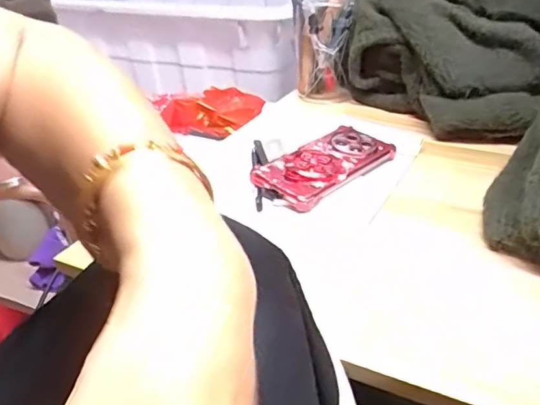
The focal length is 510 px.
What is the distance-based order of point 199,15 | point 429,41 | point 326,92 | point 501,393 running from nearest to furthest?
1. point 501,393
2. point 429,41
3. point 326,92
4. point 199,15

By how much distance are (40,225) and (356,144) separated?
44.8 centimetres

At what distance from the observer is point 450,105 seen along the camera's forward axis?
0.621m

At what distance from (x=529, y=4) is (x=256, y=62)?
0.647 metres

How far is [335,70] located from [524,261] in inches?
17.72

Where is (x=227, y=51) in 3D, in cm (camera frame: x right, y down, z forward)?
(-9.5, -34.0, 114.9)

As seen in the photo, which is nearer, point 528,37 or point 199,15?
point 528,37

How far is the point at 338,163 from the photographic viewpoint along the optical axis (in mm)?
532

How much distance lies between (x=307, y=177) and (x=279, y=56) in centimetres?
70.2

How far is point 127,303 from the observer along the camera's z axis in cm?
16.9

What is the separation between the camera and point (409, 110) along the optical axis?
2.220 feet

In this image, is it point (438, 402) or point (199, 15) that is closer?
point (438, 402)

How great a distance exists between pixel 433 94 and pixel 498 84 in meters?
0.076

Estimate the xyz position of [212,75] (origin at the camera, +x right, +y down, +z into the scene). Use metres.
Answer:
(-0.134, -0.301, 1.212)

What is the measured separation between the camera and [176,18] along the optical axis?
116.2 centimetres

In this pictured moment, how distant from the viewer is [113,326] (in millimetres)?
165

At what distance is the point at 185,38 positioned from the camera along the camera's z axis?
3.898 ft

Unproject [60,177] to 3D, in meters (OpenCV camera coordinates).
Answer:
(-0.101, -0.012, 0.249)

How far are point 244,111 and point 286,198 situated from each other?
498 mm

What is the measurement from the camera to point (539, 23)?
0.621 metres

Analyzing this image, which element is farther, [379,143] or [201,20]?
[201,20]

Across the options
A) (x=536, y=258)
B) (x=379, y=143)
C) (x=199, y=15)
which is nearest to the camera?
(x=536, y=258)

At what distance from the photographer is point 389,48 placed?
0.656m
